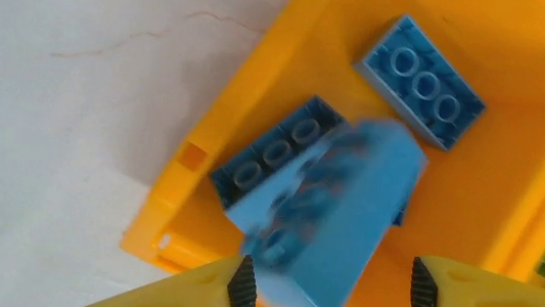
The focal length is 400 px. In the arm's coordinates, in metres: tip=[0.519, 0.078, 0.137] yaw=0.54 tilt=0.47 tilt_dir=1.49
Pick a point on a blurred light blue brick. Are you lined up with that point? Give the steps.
Blurred light blue brick: pixel (325, 219)
Going straight down, the gripper lands at: (314, 249)
Offset right in the image: about 0.005 m
Offset up in the image: about 0.006 m
Image right, in the arm's axes = (cos(yaw), sin(yaw)) = (cos(0.54), sin(0.54)) = (0.858, 0.514)
Image up, in the arm's axes = (-sin(yaw), cos(yaw)) = (-0.514, 0.858)
Move = offset right * image right + offset up * image up = 0.005 * (0.858, 0.514) + 0.006 * (-0.514, 0.858) = (0.001, 0.008) m
Goal = tip + move = (0.519, 0.078) + (0.001, 0.008) = (0.520, 0.086) m
Length of the move = sqrt(0.001^2 + 0.008^2) = 0.008 m
Lined up (within 0.02 m)? 0.008 < 0.02, so yes
